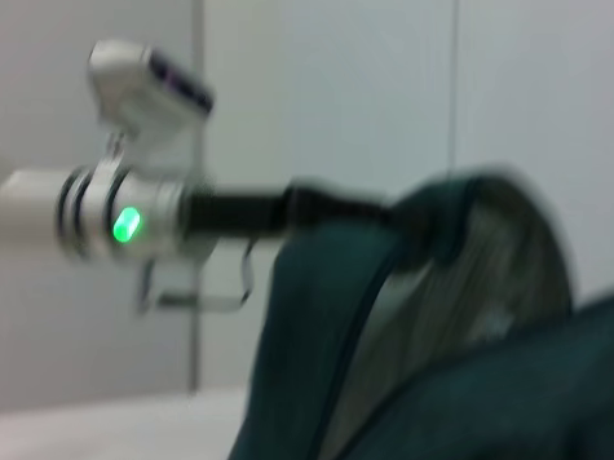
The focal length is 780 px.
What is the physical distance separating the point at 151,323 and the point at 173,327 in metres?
0.044

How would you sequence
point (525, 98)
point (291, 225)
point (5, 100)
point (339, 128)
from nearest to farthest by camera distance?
point (291, 225) → point (525, 98) → point (339, 128) → point (5, 100)

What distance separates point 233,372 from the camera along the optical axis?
1398 mm

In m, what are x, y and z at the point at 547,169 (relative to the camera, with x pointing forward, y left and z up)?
(0.681, -0.210, 0.053)

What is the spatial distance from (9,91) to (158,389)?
62.1 centimetres

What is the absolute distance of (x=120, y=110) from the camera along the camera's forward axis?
49.9 centimetres

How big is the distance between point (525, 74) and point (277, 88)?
549mm

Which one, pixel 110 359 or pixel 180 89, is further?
pixel 110 359

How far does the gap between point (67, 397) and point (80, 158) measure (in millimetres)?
448

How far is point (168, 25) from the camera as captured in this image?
1503mm

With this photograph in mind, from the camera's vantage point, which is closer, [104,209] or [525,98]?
[104,209]

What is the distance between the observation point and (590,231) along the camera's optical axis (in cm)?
64.1

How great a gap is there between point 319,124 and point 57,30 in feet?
2.077

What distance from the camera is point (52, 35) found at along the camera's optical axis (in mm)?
1429

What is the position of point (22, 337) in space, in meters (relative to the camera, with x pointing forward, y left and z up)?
(1.447, 0.517, -0.197)

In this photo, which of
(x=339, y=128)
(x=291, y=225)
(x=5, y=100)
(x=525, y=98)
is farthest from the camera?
(x=5, y=100)

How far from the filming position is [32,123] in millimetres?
1428

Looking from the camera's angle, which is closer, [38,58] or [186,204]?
[186,204]

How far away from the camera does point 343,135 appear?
3.287 feet

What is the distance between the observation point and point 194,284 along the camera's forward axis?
1.550m

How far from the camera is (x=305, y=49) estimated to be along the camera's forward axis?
108.4 cm

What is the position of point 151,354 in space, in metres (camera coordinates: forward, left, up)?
(1.539, 0.303, -0.244)

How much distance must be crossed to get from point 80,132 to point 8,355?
0.427m
